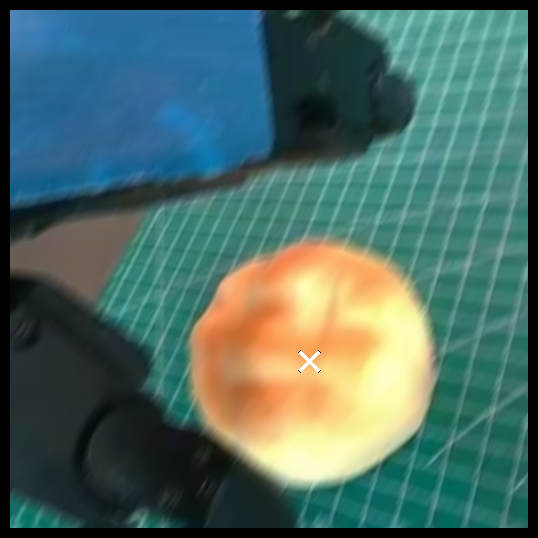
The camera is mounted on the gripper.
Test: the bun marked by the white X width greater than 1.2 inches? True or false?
True.
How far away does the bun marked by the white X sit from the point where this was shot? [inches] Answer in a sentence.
Judging by eye, the bun marked by the white X is 6.5 inches from the camera.
